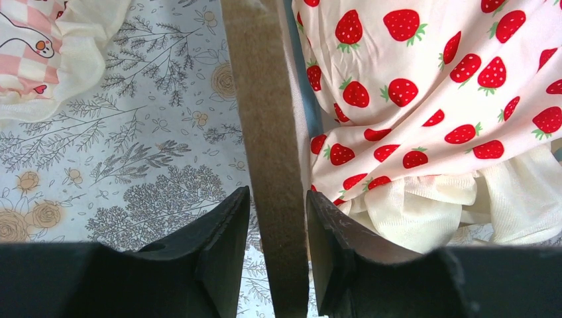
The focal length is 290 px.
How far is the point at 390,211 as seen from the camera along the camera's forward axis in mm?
189

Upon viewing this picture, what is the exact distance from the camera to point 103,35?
0.836 ft

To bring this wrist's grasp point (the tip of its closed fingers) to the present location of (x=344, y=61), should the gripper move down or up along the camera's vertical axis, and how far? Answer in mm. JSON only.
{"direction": "up", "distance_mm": 78}

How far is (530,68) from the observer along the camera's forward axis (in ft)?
0.539

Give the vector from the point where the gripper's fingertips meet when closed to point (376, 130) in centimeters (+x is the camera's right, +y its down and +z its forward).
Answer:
(6.0, -3.8, 2.5)

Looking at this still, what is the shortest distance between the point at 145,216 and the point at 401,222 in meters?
0.259

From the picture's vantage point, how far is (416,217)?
0.189 meters

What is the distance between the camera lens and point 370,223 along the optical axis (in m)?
0.200

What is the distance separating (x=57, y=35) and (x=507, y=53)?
34.1 cm

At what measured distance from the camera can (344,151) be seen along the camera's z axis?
188mm

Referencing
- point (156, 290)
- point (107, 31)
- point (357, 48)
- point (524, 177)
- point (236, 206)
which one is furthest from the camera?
point (107, 31)

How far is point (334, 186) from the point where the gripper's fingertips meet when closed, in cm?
5.5

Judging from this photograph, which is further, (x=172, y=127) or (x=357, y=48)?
(x=172, y=127)

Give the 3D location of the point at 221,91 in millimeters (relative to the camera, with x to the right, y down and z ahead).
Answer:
(-67, -78, 312)

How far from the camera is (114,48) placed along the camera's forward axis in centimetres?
29.6

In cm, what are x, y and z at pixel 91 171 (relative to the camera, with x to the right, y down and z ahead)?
(-20.3, 1.0, 30.0)

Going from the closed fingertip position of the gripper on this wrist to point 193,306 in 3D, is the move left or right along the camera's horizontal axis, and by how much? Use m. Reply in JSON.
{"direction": "left", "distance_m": 0.017}

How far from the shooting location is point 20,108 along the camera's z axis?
0.213 m

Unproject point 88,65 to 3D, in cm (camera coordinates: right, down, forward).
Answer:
(-16.9, -8.4, 24.6)

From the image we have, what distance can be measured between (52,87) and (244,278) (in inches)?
10.29

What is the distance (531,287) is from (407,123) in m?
0.148

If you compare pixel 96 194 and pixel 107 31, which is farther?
pixel 96 194

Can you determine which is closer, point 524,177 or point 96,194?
point 524,177

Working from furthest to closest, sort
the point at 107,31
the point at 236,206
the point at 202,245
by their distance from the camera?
the point at 107,31
the point at 236,206
the point at 202,245

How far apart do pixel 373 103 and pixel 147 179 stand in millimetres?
249

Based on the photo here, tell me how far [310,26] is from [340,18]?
0.019 meters

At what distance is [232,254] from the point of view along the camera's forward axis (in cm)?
10.2
